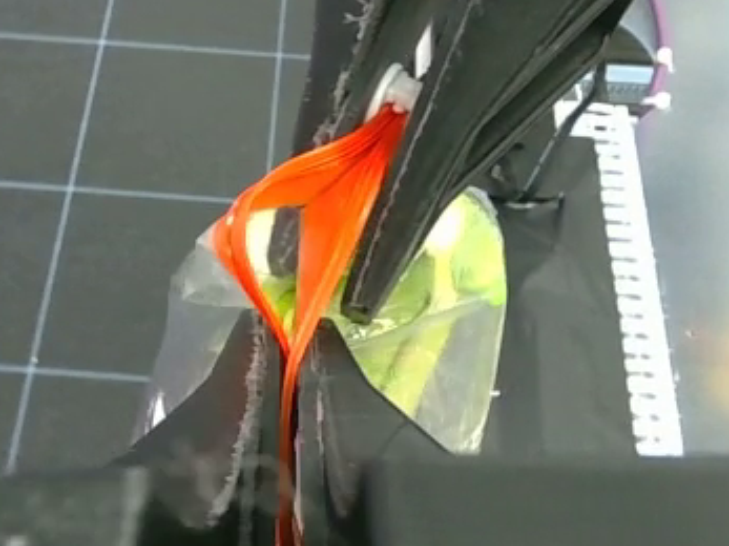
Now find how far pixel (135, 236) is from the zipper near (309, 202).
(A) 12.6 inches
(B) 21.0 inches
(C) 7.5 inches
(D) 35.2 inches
A
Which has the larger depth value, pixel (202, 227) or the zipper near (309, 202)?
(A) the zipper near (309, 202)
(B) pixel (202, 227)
B
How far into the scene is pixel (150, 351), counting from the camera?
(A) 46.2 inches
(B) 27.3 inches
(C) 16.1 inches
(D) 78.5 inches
C
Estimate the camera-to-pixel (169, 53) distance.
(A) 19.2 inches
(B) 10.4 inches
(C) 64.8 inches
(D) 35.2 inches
A
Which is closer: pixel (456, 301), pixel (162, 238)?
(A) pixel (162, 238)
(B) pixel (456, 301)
B
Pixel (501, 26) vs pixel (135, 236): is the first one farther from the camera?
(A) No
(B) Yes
A
